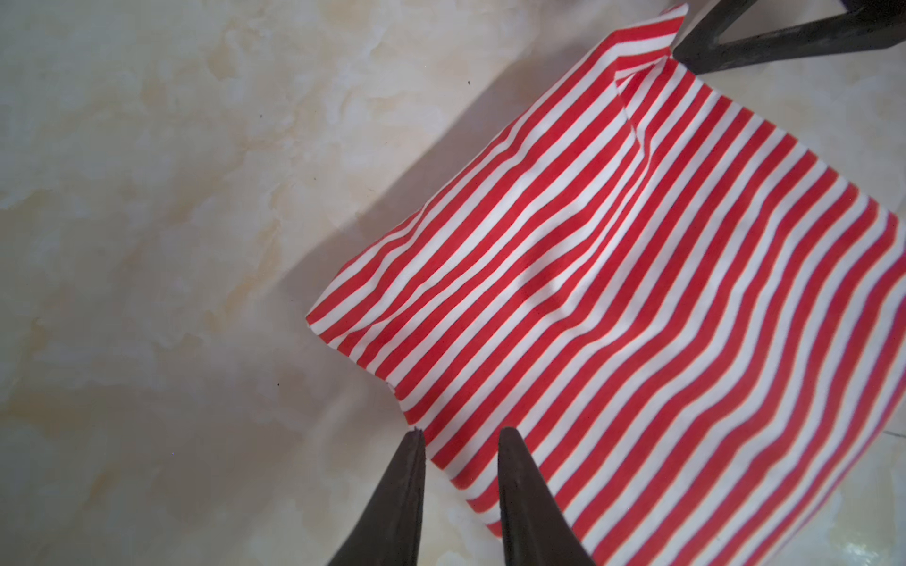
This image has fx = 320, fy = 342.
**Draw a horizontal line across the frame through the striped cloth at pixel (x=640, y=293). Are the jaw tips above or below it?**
Below.

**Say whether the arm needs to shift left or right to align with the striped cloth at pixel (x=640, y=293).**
Right.

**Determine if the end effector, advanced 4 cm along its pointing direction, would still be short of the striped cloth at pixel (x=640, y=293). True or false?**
True.

